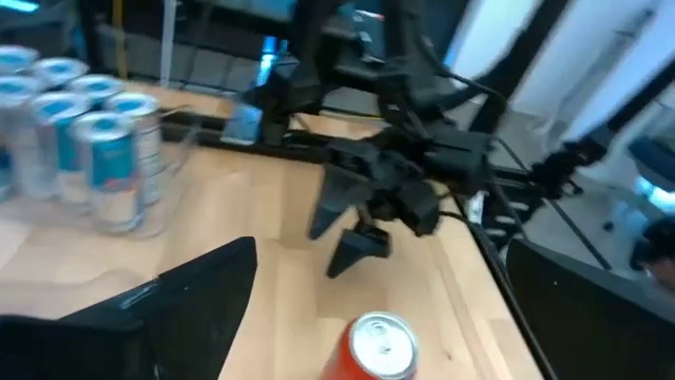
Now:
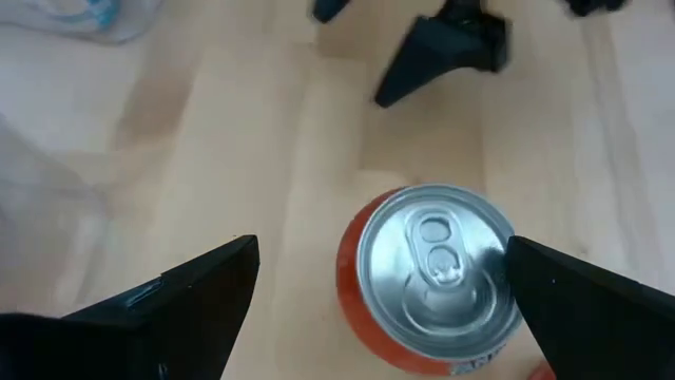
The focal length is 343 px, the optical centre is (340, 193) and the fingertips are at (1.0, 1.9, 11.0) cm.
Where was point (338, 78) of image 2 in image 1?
[297, 261]
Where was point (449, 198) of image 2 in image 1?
[387, 316]
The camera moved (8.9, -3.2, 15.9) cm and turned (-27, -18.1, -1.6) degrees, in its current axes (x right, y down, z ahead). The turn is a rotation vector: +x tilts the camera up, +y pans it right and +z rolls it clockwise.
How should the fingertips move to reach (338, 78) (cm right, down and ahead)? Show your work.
Match in image 1: (297, 261)
Lens distortion: small
Corrected for the turn = (297, 261) rotated by (27, 18.1, 1.6) degrees = (409, 95)
Parallax in x = 409 - 338 = 71 px
Pixels from centre = 409 - 340 = 69 px
Depth = (focal length * move right - pixels from centre * move ahead) / parallax = (343 * 8.9 - 69 * 15.9) / 71 = (3052.7 - 1097.1) / 71 = 1955.6 / 71 = 27.5 cm
Right of the camera = (x - centre x) * depth / focal length = (338 - 340) * 27.5 / 343 = -0.2 cm
Down from the camera = (y - centre y) * depth / focal length = (78 - 193) * 27.5 / 343 = -9.2 cm
From the fingertips = (right, down, depth) - fingertips = (-0.2, -9.2, 27.5) - (1.0, 1.9, 11.0) = (-1.2, -11.1, 16.5) cm
Would closing now pinch that exact spot? no
